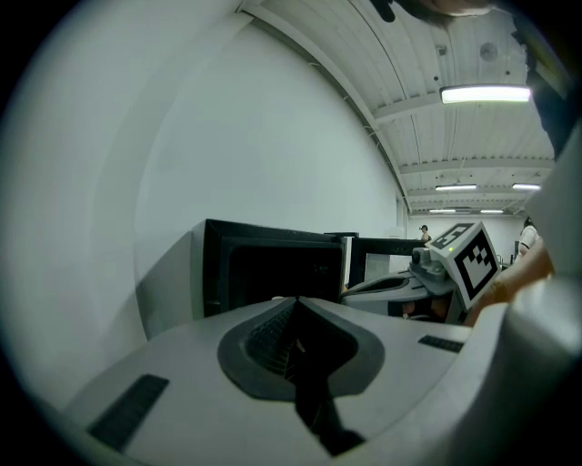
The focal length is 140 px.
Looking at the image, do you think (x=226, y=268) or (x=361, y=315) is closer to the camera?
(x=361, y=315)

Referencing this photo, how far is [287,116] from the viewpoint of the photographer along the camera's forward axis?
2.267 feet

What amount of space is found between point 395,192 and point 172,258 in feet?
13.606

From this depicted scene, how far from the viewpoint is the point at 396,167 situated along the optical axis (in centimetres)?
246.6

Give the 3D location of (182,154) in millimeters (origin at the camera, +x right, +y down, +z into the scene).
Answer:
(-395, -269, 371)

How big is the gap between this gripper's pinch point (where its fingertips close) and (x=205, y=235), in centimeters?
13.5

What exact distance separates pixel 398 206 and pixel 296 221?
4.259 meters

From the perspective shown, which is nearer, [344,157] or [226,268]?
[226,268]

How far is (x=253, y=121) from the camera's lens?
54.9 centimetres

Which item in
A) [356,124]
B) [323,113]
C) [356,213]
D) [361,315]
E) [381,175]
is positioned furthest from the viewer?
[381,175]

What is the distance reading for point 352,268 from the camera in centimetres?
36.2

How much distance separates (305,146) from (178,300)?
0.998 meters

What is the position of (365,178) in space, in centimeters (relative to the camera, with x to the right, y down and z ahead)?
(84.8, -61.4, 148.3)

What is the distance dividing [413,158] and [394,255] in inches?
139.15

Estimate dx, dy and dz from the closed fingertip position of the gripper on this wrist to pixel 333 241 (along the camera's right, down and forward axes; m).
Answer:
(0.096, -0.023, 0.247)

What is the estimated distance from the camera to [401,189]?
12.132ft

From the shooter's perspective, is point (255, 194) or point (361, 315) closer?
point (361, 315)

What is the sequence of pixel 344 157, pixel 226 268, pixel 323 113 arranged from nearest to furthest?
pixel 226 268 < pixel 323 113 < pixel 344 157

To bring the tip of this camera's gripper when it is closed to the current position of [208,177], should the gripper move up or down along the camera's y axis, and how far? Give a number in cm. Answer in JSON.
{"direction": "up", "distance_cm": 25.1}

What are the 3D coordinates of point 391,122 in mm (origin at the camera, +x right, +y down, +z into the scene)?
(1532, -1698, 1557)

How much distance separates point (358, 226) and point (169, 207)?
4.688 feet

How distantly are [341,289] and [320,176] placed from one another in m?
0.744

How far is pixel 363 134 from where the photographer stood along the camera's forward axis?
1587mm

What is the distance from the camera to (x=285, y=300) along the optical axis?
0.102 metres

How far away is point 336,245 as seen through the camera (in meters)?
0.365

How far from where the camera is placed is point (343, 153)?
112.4 centimetres

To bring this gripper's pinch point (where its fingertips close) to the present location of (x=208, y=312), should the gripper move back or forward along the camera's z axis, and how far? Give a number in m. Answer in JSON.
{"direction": "forward", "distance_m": 0.039}
